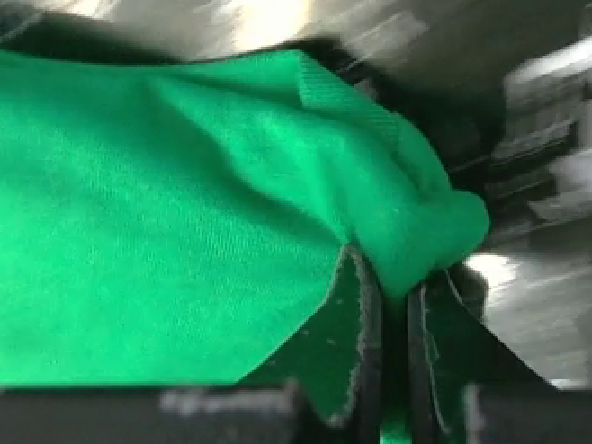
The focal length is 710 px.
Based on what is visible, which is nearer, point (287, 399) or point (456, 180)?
point (287, 399)

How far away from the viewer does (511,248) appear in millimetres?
149

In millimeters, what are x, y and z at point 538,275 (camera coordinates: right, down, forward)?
(53, 12, 149)

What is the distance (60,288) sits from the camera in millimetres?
182

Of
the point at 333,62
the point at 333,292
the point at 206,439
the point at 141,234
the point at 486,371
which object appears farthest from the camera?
the point at 141,234

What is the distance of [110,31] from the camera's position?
158mm

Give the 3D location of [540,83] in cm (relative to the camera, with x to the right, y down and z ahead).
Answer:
(4.7, -2.7, 13.0)

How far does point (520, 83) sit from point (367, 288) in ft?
0.168

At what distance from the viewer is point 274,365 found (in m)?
0.089

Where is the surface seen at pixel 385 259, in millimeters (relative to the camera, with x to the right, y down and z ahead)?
(17, 7, 130)

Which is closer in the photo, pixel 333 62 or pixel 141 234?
pixel 333 62

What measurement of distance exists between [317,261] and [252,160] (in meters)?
0.026

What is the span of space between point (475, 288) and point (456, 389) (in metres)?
0.082

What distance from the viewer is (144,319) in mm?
177

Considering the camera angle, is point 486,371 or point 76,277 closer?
point 486,371

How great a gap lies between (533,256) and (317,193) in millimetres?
48

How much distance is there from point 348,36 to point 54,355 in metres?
0.113

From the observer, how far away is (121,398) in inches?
1.43

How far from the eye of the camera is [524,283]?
0.152 meters

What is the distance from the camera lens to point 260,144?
0.151m

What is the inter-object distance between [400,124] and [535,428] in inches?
4.36

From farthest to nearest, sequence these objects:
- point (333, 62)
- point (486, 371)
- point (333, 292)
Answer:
1. point (333, 62)
2. point (333, 292)
3. point (486, 371)

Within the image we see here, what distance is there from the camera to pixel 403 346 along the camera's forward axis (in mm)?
93
